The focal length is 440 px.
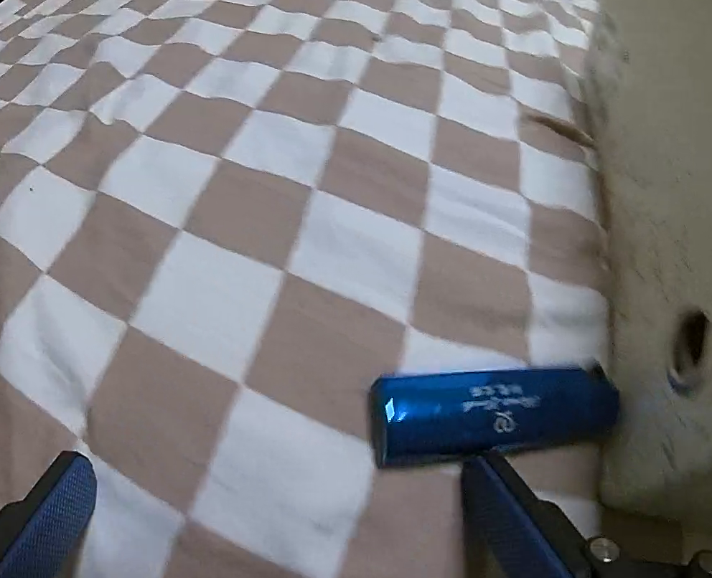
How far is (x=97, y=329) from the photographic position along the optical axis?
0.374 feet

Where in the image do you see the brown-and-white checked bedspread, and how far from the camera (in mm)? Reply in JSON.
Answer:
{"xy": [151, 211], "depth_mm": 140}

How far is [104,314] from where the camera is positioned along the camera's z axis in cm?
11.7

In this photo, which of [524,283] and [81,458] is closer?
[81,458]

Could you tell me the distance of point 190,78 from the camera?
0.19 metres

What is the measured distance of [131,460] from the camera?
0.10 meters

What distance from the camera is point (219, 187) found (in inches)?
5.90

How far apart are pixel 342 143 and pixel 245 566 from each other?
0.494ft

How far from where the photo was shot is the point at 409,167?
0.17 m

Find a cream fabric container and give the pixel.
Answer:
(710, 239)

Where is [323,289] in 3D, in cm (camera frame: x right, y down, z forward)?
(-1.0, 0.0, 13.2)

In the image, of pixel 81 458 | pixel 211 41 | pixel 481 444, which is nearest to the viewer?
pixel 81 458

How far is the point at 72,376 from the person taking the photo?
4.13 inches

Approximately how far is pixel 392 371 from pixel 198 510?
6.3cm

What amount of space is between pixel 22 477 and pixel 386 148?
0.563 ft

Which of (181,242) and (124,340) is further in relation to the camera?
(181,242)

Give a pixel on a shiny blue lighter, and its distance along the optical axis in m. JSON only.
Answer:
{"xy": [494, 415], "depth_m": 0.111}

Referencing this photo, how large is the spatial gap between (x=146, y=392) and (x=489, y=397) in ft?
0.30

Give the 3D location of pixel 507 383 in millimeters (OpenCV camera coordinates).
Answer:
(43, 25, 117)

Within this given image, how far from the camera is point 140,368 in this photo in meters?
0.11
